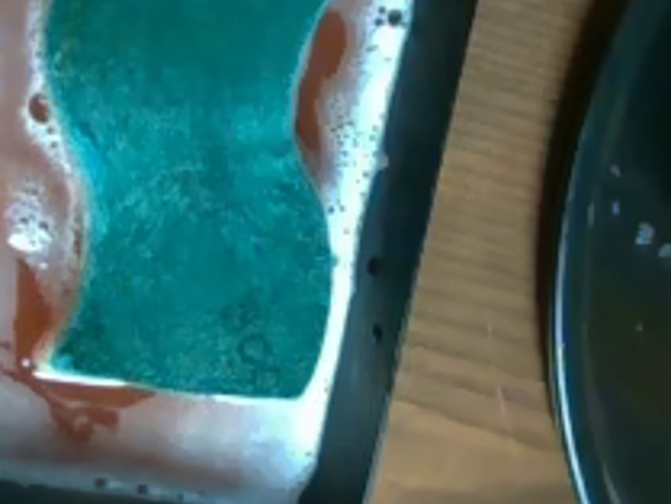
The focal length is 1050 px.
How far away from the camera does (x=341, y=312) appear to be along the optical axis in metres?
0.287

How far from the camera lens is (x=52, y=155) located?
259 mm

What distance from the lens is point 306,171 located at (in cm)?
27.7

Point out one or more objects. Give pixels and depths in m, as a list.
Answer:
- sponge (200,158): 0.268 m

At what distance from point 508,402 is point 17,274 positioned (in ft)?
0.483

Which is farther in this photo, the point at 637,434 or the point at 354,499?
the point at 637,434

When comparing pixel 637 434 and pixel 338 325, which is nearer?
pixel 338 325

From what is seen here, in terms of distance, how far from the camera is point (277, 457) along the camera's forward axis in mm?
290

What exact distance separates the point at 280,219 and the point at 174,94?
44 millimetres

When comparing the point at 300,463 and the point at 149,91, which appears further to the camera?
the point at 300,463

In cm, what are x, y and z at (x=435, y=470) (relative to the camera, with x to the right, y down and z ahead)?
(2.8, 6.3, 31.4)

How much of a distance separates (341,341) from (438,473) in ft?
0.182

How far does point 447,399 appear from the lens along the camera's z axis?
0.311 meters

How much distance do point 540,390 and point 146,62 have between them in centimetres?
15.2

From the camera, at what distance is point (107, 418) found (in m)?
0.275

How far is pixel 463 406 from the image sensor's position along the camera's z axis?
0.313m

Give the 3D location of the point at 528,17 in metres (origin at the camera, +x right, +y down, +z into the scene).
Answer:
(0.054, -0.067, 0.297)

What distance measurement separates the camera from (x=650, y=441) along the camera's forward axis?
32.1cm
